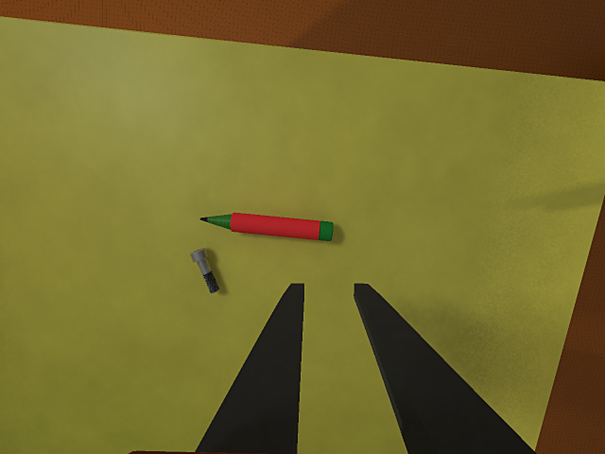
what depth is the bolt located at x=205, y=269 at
25.5 cm
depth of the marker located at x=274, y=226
24.2 cm
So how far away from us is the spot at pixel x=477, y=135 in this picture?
24.4 cm
